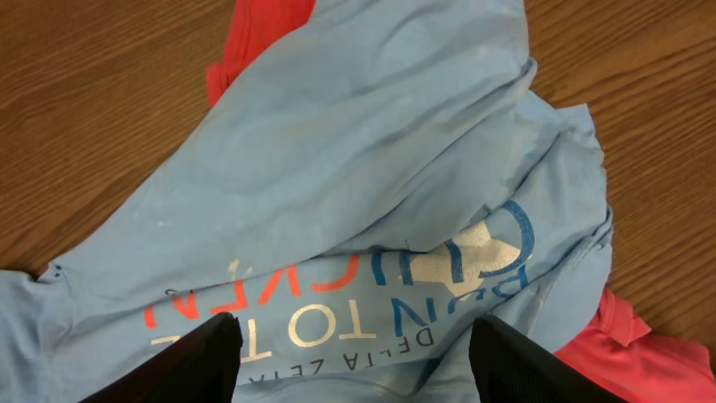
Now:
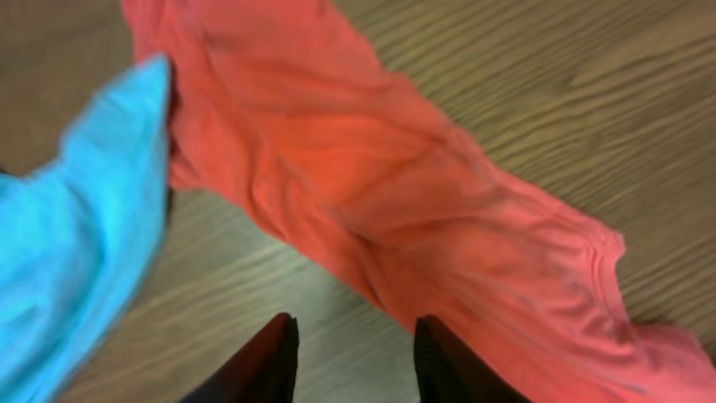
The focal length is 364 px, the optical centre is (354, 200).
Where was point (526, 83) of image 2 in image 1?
hidden
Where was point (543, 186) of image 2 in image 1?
hidden
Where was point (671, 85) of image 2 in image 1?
[644, 98]
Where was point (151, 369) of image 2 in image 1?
hidden
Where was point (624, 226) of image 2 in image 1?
hidden
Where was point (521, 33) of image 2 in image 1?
hidden
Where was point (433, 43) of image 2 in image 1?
hidden
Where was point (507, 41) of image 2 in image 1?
hidden
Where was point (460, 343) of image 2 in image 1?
on the gripper
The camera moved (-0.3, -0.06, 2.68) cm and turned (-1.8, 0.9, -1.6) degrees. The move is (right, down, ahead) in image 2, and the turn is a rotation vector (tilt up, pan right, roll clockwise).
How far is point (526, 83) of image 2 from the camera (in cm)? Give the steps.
Match in image 1: hidden, so can't triangulate
Depth: about 28.3 cm
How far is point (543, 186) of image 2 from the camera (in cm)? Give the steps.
Match in image 1: hidden, so can't triangulate
Depth: about 28.3 cm
